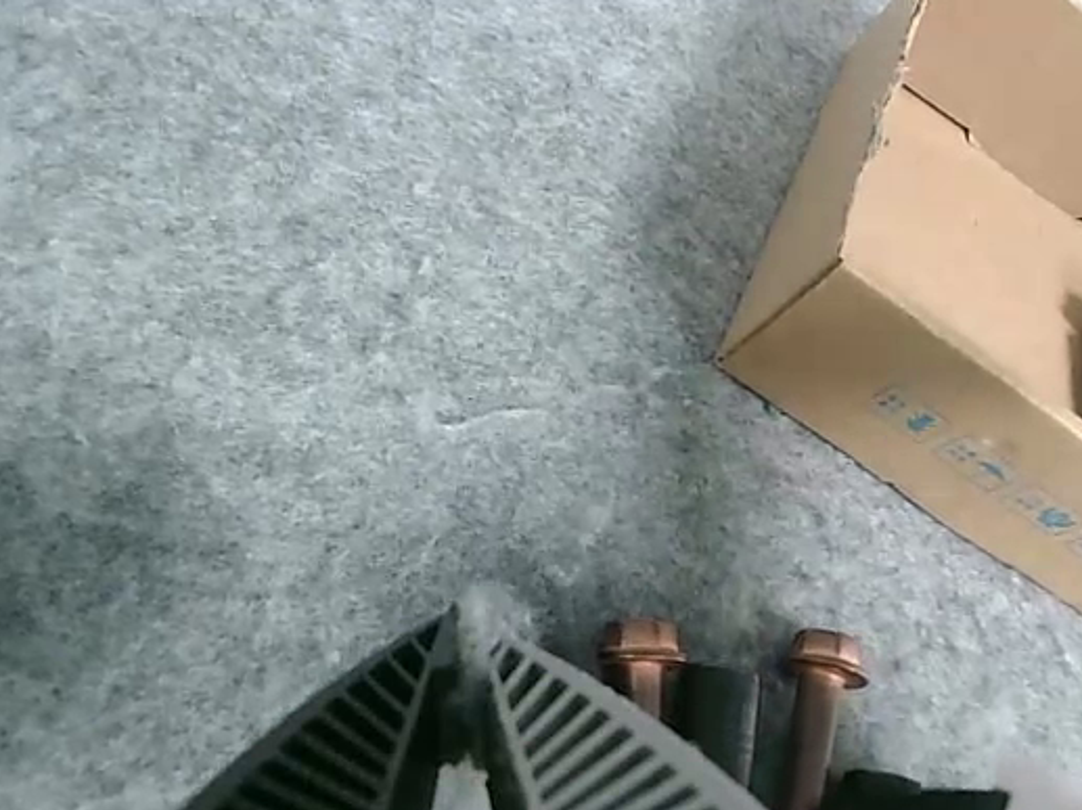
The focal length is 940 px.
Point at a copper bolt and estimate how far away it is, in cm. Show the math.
Location: (823, 660)
Opposite edges: (822, 799), (829, 631)
Apparent span = √((829 − 822)² + (799 − 631)²) = 168 px
Real span ≈ 3.6 cm
Distance = focal length × real span ÷ apparent span = 940 × 3.6 ÷ 168 = 20.1 cm
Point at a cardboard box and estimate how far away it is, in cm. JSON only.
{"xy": [990, 189], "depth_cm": 31.7}
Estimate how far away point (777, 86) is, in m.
0.299
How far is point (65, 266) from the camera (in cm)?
19.4
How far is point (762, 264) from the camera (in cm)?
26.0
